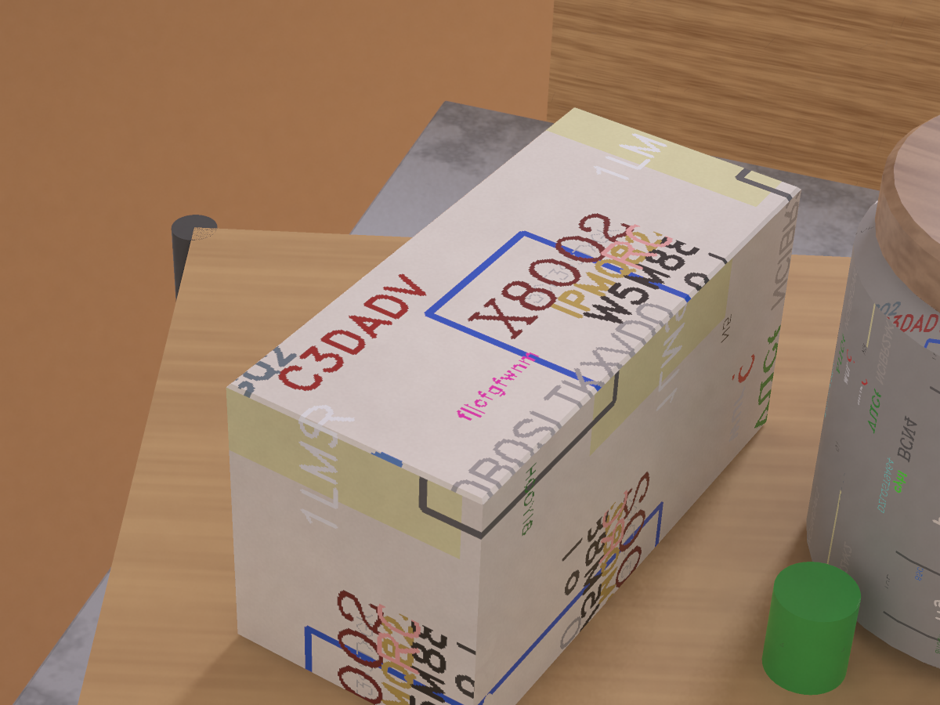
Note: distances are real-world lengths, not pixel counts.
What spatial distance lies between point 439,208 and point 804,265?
20.36 inches

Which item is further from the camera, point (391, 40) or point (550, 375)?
point (391, 40)

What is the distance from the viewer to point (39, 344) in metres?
2.132

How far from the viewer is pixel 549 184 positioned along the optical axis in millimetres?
502

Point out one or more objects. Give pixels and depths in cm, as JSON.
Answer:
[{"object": "box", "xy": [506, 415], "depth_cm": 43.2}]

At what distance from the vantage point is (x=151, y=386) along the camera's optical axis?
2083 mm

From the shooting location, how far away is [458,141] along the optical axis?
116.2cm

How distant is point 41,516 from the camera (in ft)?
6.326

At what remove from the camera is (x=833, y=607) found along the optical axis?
0.463 metres

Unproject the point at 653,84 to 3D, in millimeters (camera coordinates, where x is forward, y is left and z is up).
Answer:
(1438, -124, 180)

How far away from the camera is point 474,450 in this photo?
423 mm

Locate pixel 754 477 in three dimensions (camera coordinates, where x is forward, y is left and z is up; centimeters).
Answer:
(53.1, -7.1, -3.1)

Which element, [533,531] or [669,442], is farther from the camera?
[669,442]

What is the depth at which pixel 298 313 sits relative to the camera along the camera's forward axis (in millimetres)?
580

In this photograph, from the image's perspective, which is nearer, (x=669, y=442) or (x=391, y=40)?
(x=669, y=442)

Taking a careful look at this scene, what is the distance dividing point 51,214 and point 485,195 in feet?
6.168

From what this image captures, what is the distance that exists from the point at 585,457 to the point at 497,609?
38 millimetres

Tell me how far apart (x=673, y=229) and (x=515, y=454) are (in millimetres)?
90
